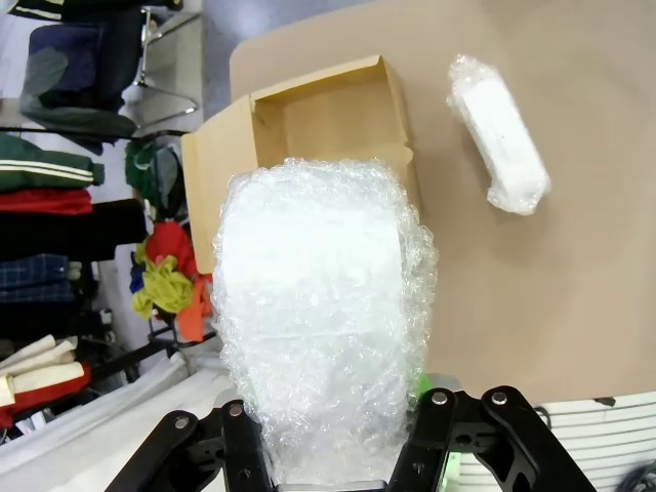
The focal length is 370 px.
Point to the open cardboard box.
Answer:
(328,117)

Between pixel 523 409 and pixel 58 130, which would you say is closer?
pixel 523 409

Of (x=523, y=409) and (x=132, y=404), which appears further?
(x=132, y=404)

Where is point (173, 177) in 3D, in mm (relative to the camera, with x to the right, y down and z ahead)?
(-712, -338, 1551)

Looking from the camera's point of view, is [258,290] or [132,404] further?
[132,404]

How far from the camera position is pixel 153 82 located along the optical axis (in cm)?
180.8

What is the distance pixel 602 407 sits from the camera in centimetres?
51.8

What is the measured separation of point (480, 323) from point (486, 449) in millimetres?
402

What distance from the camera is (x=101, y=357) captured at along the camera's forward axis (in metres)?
2.148

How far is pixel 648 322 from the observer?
1.215ft

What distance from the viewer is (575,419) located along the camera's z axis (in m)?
0.542

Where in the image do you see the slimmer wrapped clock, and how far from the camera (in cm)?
[499,134], 35.7 cm

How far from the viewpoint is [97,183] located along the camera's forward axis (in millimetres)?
1066

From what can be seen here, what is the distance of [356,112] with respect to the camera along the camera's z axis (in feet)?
1.610

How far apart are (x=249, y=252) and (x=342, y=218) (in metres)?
0.025

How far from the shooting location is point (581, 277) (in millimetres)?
407

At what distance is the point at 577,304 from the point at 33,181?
1395 mm

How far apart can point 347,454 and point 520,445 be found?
0.053 meters

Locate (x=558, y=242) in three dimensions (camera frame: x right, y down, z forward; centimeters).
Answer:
(28.8, -1.4, 41.5)
